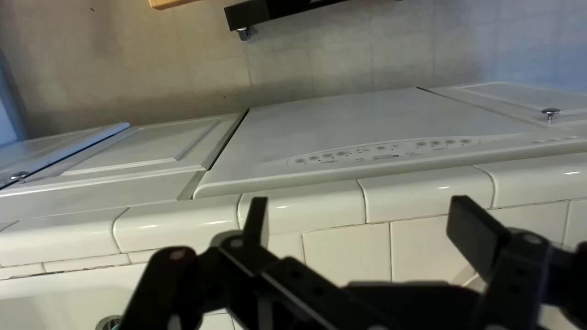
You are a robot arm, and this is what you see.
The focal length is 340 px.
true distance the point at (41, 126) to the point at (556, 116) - 153.4 centimeters
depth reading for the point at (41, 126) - 123.6 centimeters
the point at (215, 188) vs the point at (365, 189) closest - The point at (365, 189)
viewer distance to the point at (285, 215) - 41.4 centimeters
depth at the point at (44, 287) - 44.8 centimeters
